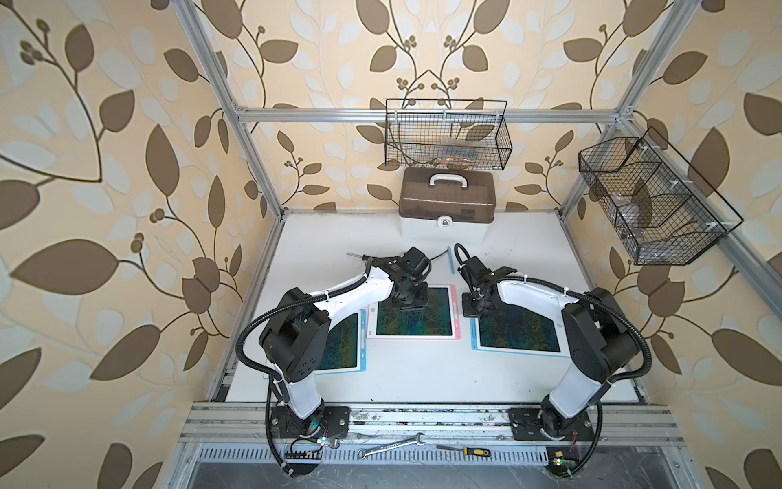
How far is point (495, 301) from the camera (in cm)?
68.7
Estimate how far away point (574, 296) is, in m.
0.524
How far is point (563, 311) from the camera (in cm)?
49.7
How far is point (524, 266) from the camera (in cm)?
106.7
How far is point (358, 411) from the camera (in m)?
0.785
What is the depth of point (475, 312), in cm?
84.0
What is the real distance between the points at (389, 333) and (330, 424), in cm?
27.9
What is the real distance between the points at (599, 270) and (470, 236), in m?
0.471
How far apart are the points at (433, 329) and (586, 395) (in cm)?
43.6
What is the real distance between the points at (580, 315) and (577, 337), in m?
0.036
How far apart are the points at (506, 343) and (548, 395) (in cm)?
22.1
